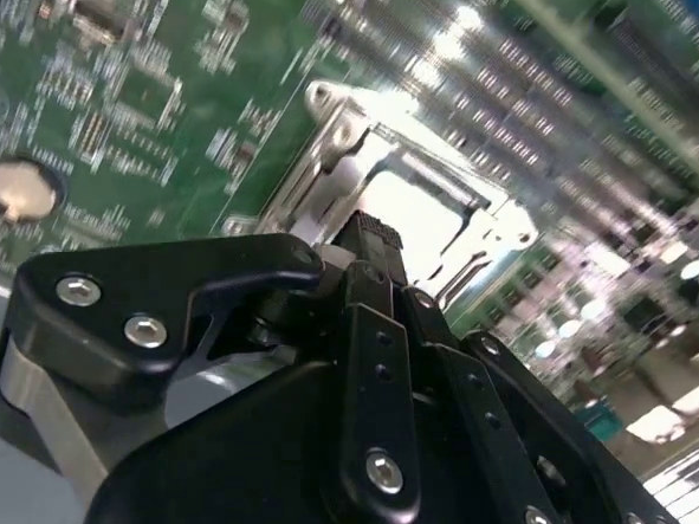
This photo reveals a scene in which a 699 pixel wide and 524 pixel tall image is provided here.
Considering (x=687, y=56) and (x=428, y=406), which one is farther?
(x=687, y=56)

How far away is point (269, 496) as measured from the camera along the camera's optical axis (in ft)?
0.198

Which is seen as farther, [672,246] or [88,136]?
[672,246]

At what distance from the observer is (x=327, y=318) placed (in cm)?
11.8

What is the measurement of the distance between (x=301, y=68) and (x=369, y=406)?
0.111 m

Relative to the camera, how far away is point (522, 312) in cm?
19.8

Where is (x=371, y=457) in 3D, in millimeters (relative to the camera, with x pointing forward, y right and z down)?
(66, 3, 28)

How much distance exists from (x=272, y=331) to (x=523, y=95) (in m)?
0.112

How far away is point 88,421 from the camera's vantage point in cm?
6.5

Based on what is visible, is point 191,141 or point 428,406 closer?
point 428,406

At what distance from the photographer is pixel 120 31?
12.5cm

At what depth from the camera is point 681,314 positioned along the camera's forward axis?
20.8 cm

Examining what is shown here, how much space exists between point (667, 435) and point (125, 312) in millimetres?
238

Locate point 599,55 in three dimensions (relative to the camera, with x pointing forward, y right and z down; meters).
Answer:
(0.151, 0.080, -0.066)

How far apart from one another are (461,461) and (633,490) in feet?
0.128

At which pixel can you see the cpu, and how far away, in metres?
(420, 208), 0.168 metres

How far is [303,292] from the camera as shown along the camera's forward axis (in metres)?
0.115

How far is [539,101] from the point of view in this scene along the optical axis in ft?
0.513
